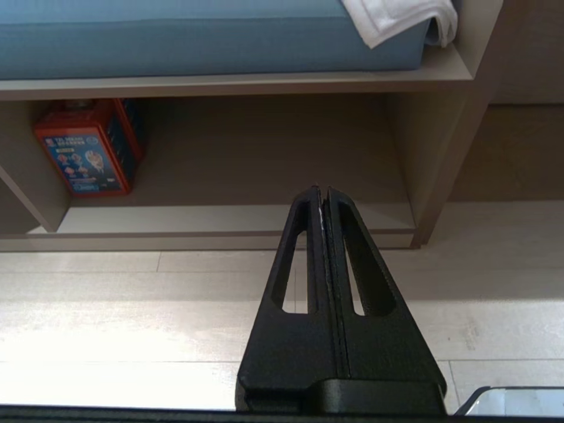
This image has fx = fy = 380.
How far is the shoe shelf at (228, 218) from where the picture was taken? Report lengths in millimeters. approx. 842 millimeters
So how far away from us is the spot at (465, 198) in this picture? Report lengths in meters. approx. 0.941 meters
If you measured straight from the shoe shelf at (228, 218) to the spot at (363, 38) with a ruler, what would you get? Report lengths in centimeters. approx. 47.2 centimeters
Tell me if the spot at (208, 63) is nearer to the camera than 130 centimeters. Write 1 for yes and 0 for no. 1
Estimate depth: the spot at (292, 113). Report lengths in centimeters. approx. 105.0 centimeters
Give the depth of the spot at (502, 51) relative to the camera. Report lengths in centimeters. approx. 50.6 centimeters
